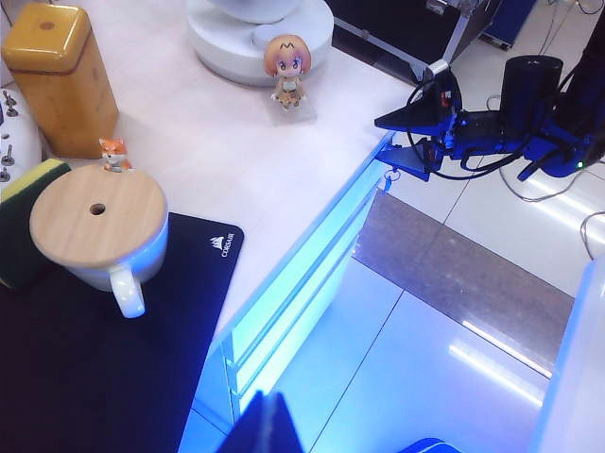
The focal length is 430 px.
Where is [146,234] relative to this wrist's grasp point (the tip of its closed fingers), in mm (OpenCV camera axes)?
(-124, -32, 253)

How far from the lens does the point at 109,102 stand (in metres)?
0.49

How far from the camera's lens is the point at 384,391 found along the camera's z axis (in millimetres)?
1103

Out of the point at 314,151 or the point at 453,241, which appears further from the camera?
the point at 453,241

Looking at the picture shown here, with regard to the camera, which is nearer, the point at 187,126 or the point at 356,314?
the point at 187,126

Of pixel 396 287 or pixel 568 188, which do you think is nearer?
pixel 396 287

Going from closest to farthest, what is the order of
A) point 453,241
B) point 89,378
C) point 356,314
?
point 89,378, point 356,314, point 453,241

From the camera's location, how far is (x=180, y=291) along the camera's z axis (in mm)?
410

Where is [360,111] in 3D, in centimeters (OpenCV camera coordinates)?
(6.9, -15.9, 58.9)

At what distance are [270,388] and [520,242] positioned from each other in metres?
0.94

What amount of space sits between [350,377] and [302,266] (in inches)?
24.29

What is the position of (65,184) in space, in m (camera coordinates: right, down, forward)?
(-0.206, -0.036, 0.363)

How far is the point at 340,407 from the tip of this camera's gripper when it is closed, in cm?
106.0

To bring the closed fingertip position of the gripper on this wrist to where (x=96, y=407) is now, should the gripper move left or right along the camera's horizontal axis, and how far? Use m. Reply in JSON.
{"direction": "left", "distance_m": 0.163}

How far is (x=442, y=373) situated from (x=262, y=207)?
881 mm

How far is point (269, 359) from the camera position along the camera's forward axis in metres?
0.79

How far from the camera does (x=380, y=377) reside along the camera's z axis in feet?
3.67

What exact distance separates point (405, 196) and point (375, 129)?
932 millimetres

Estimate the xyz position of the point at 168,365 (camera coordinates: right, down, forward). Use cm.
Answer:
(-12.2, 11.9, 37.2)

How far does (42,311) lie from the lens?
0.38 metres

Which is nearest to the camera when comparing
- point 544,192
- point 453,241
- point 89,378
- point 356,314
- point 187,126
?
point 89,378

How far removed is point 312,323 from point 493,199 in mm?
852

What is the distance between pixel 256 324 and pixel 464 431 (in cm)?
78.4

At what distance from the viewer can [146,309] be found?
0.40 m

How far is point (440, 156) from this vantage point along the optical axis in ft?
1.95

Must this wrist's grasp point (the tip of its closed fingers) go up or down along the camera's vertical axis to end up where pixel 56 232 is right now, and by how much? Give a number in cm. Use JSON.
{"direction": "up", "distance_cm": 3.4}

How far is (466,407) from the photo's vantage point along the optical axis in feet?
3.62
